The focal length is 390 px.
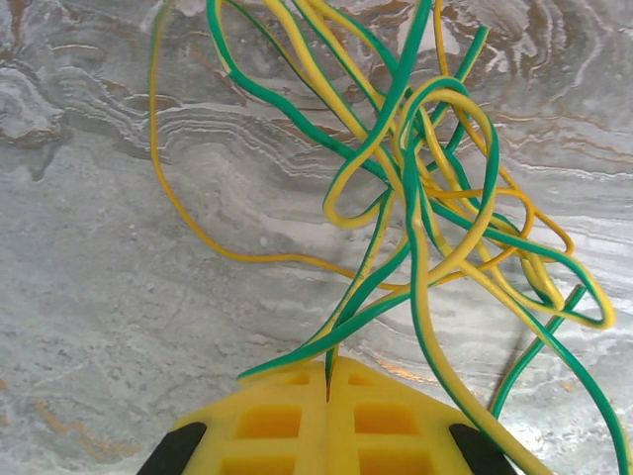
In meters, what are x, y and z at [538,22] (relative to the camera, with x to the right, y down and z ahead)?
(0.077, -0.076, 0.135)

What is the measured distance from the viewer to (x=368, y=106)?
0.422 feet

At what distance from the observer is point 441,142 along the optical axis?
130 millimetres

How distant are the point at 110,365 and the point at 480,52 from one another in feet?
0.519

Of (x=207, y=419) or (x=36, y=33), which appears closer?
(x=207, y=419)

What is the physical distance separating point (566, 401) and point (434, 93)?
0.107 metres

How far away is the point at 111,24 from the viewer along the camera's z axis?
125 millimetres

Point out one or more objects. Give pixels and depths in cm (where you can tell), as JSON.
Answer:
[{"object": "yellow-green cables", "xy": [425, 197]}, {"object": "marble table", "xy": [118, 297], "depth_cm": 11.9}]

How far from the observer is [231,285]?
0.121 meters

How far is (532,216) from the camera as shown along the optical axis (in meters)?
0.128

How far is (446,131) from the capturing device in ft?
0.427

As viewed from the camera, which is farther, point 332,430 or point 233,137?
point 233,137

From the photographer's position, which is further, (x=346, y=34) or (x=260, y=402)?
(x=346, y=34)

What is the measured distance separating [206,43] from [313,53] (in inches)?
1.39

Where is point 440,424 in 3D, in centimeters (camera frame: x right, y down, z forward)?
(2.0, 3.1, 6.3)

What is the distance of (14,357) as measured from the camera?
11.5 centimetres

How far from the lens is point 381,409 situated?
72mm

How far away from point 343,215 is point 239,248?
0.035 metres
